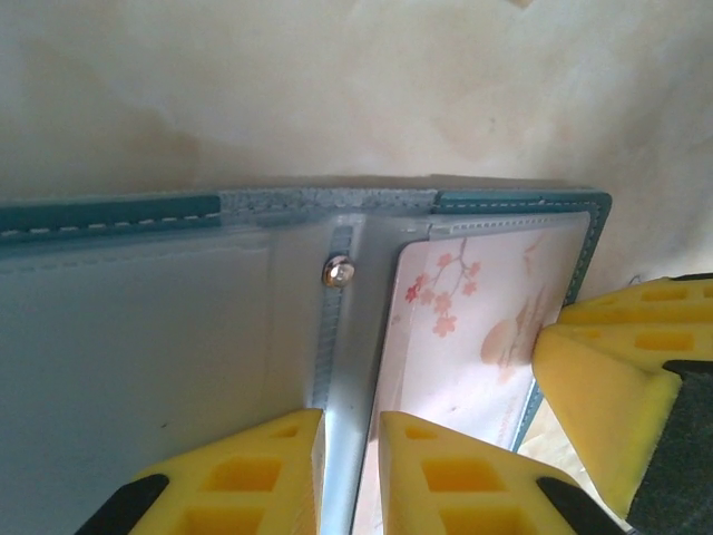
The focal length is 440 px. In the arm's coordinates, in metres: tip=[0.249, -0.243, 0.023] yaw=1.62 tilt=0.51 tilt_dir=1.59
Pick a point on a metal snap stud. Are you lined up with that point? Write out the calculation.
Metal snap stud: pixel (337, 269)
Where the gripper would land: (345, 421)
Gap right in the image ≈ -0.001 m
Gap up in the image ≈ 0.037 m
Image right, in the arm's axes = (cos(yaw), sin(yaw)) = (cos(1.62), sin(1.62)) = (-0.049, 0.999)
Image up, in the arm's axes = (-sin(yaw), cos(yaw)) = (-0.999, -0.049)
Move = gap right × image right + gap up × image up = -0.001 × (-0.049, 0.999) + 0.037 × (-0.999, -0.049) = (-0.037, -0.003) m
Goal = tip + move = (0.249, -0.243) + (-0.037, -0.003) = (0.212, -0.246) m
Length of the move = √((-0.037)² + (-0.003)²) = 0.037 m
Lined up (within 0.02 m)? 0.037 ≥ 0.02, so no
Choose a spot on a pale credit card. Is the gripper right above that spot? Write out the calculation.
Pale credit card: pixel (478, 312)
Where the gripper would land: (345, 421)
Gap right in the image ≈ 0.035 m
Gap up in the image ≈ 0.018 m
Image right, in the arm's axes = (cos(yaw), sin(yaw)) = (cos(1.62), sin(1.62)) = (-0.049, 0.999)
Image up, in the arm's axes = (-sin(yaw), cos(yaw)) = (-0.999, -0.049)
Move = gap right × image right + gap up × image up = 0.035 × (-0.049, 0.999) + 0.018 × (-0.999, -0.049) = (-0.020, 0.034) m
Goal = tip + move = (0.249, -0.243) + (-0.020, 0.034) = (0.229, -0.209) m
Length of the move = √((-0.020)² + 0.034²) = 0.039 m
Lined up (within 0.02 m)? 0.039 ≥ 0.02, so no
